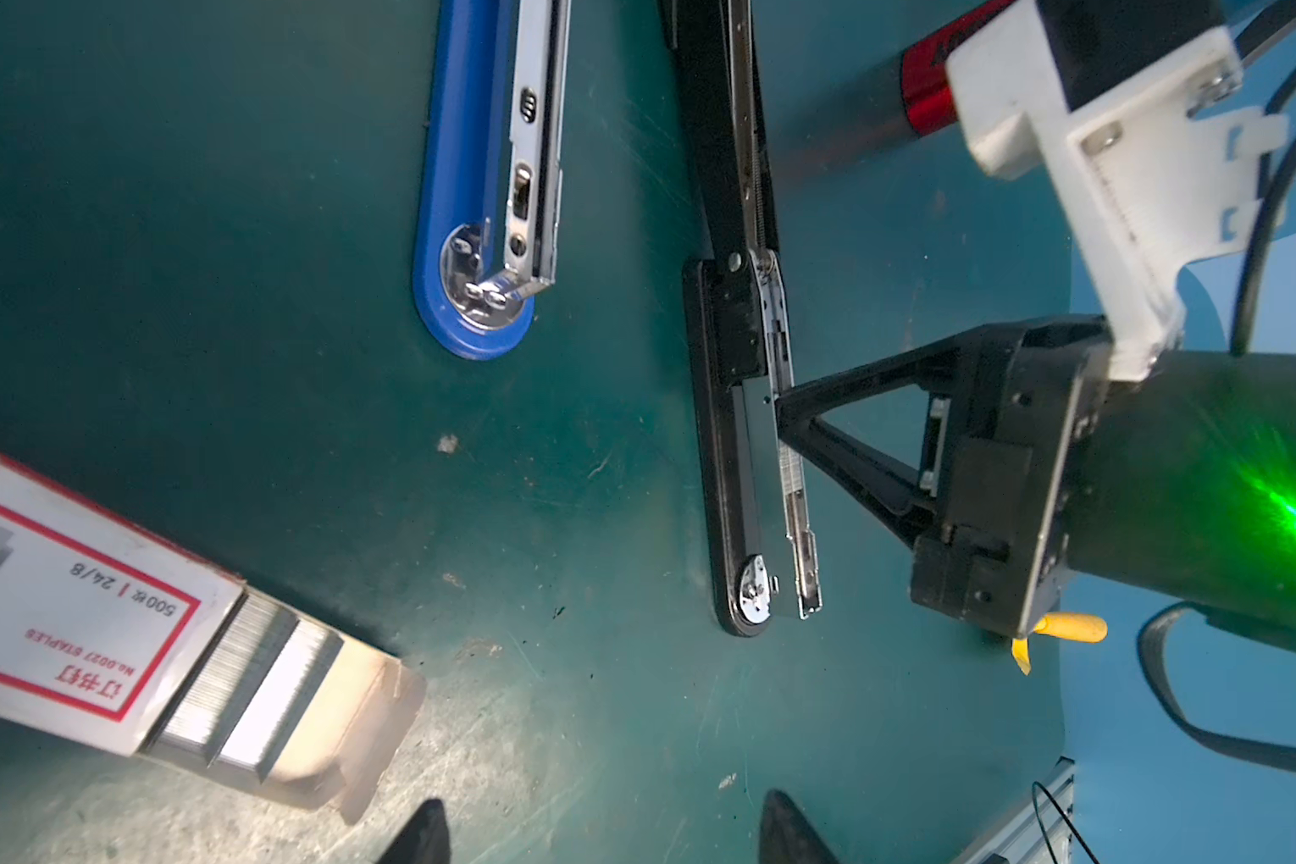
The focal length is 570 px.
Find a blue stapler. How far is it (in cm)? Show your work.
Location: (470, 154)
Edges: (427, 140), (560, 149)
Apparent span = sqrt((560 - 427)^2 + (149 - 140)^2) = 133 px
Physical span: about 3.8 cm
Depth = focal length * physical span / apparent span = 570 * 3.8 / 133 = 16.3 cm
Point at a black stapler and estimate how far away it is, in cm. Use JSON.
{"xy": [720, 425], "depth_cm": 23.5}
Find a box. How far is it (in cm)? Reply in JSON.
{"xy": [2, 567], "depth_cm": 10.7}
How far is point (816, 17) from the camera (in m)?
0.281
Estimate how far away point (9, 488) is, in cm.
10.8
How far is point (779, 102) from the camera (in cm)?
26.5
